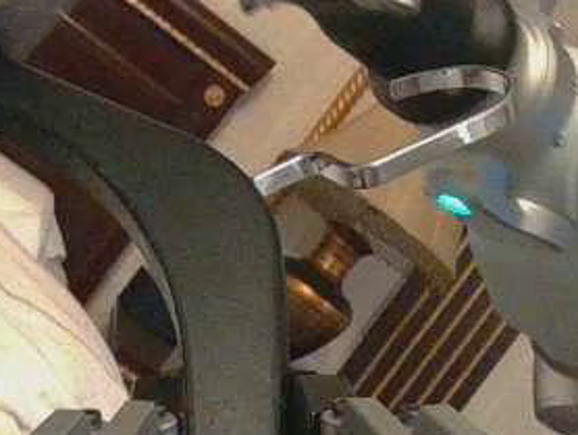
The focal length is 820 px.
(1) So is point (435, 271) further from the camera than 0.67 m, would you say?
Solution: yes
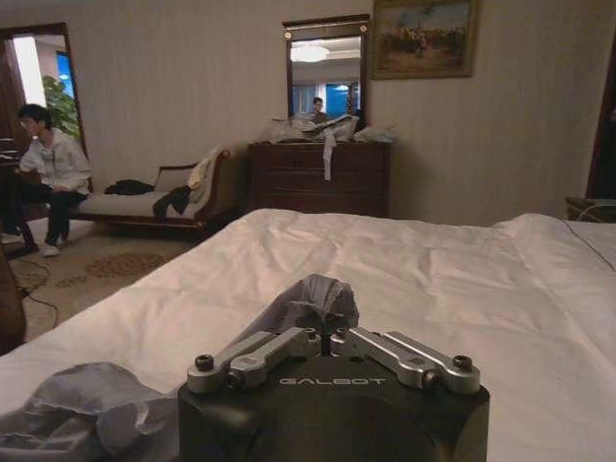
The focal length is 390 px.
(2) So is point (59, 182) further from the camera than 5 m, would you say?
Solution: no
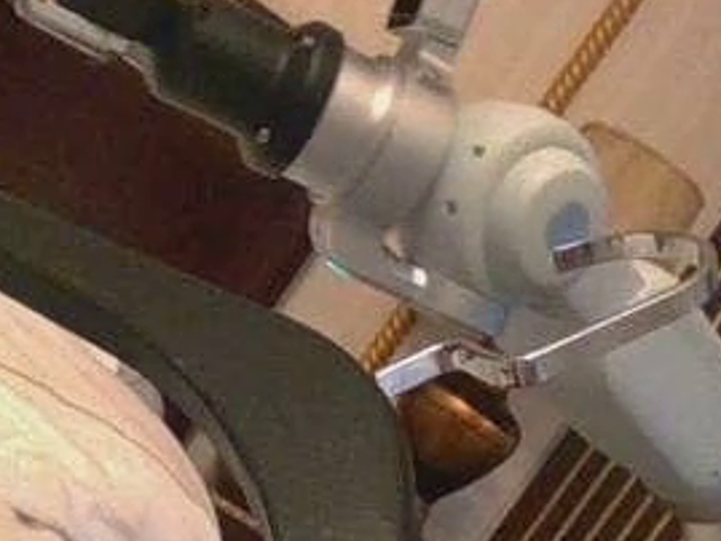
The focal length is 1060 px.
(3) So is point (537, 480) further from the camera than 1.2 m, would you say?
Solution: yes
